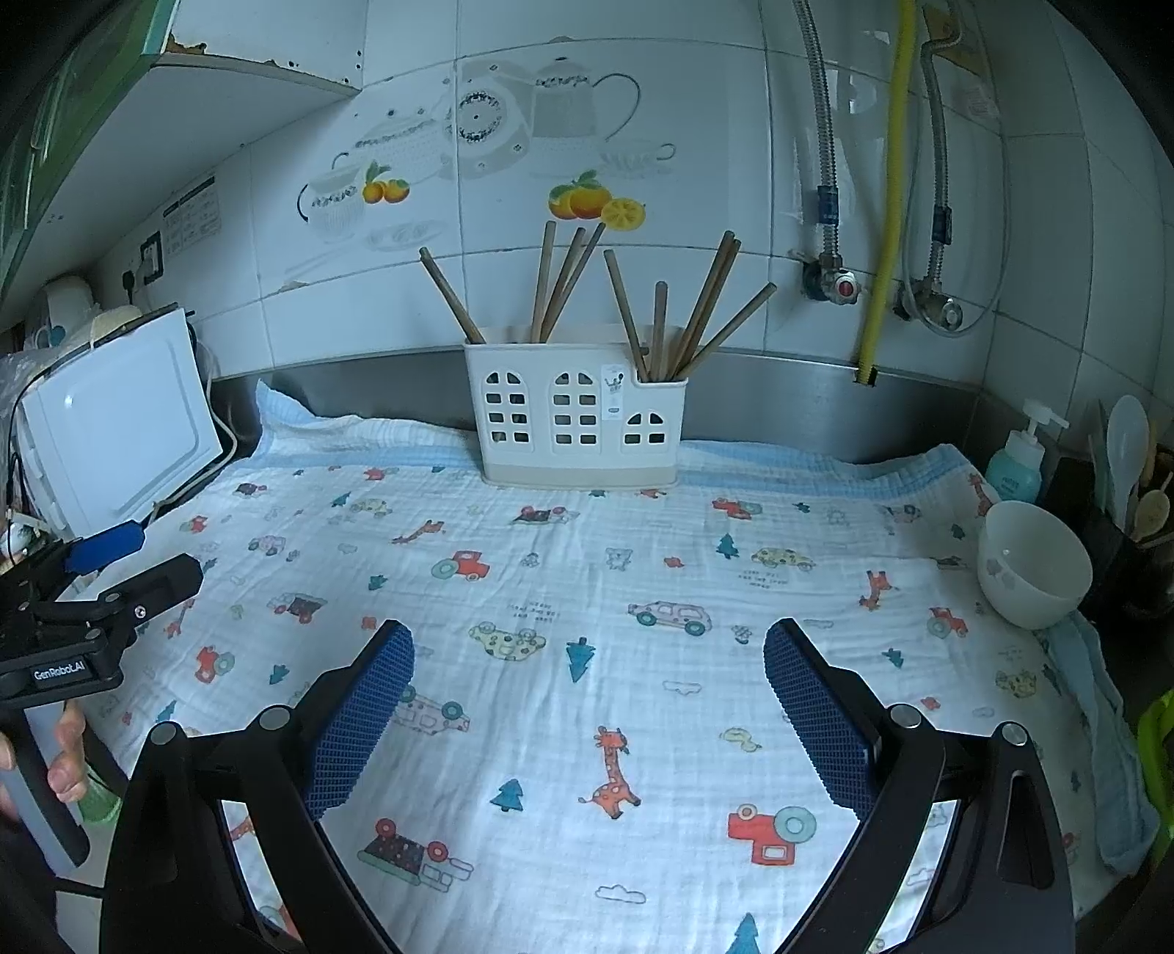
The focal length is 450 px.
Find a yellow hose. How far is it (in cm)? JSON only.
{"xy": [882, 266], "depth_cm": 35.4}
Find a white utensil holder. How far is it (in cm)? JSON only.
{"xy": [564, 415], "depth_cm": 38.9}
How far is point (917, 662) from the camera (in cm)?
23.2
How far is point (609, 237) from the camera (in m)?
0.408
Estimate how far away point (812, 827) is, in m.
0.159
